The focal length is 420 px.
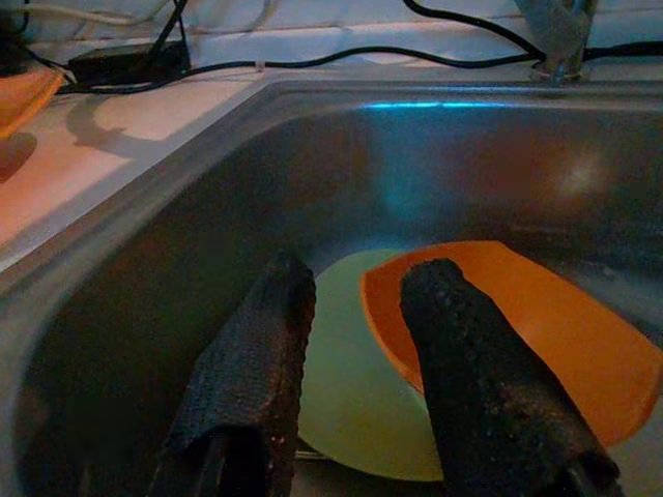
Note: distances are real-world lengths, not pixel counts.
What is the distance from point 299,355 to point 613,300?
359mm

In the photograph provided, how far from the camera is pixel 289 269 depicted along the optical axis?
0.300 feet

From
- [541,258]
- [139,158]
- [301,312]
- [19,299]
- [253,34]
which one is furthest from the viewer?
[253,34]

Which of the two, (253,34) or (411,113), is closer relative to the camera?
(411,113)

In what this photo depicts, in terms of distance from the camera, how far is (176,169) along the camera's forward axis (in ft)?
0.925

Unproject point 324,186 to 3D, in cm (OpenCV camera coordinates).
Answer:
(-0.5, -5.3, 37.0)

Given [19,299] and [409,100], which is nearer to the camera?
[19,299]

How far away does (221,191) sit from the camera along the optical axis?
0.300 metres

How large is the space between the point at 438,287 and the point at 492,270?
29.2 cm

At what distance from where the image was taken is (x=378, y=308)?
0.279 meters

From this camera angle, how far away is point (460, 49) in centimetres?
37.0

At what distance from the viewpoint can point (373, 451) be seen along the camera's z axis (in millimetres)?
274

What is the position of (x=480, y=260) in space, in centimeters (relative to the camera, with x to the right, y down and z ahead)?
(13.1, 1.3, 35.9)

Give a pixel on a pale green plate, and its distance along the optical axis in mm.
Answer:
(357, 383), 306 mm

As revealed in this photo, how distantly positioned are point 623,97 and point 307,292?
0.315m

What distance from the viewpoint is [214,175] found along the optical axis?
0.970ft

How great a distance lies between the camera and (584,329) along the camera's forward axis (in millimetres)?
306

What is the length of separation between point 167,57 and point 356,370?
389mm
